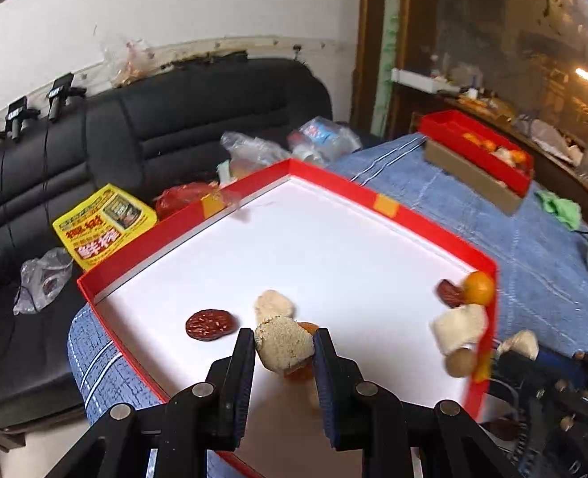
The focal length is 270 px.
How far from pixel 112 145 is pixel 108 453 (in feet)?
3.25

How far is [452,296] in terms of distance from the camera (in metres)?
0.20

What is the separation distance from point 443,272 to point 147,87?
1050 mm

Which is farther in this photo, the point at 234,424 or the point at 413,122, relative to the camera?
the point at 413,122

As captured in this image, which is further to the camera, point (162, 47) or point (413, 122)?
point (413, 122)

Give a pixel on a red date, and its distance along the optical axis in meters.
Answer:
(210, 325), 0.154 meters

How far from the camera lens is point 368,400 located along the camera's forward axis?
2.74 inches

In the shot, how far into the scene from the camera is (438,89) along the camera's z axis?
2.757ft

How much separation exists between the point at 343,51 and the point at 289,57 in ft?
1.28

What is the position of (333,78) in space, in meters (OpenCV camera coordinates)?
(0.237, -0.927, 1.375)

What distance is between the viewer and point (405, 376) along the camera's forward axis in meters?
0.16

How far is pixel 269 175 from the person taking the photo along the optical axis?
0.30 metres

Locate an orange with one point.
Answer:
(306, 328)

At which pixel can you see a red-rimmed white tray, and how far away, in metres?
(410, 213), 0.267 metres

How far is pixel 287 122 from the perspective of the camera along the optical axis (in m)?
1.12

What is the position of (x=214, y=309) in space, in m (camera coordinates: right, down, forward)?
(-0.050, 0.044, 0.163)

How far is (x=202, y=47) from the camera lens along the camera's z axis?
950 mm

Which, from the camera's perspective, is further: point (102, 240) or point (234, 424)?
point (102, 240)

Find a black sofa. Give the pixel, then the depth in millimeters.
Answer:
(143,138), 814 millimeters

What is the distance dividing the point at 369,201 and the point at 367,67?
1256 mm

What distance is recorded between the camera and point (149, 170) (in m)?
0.85
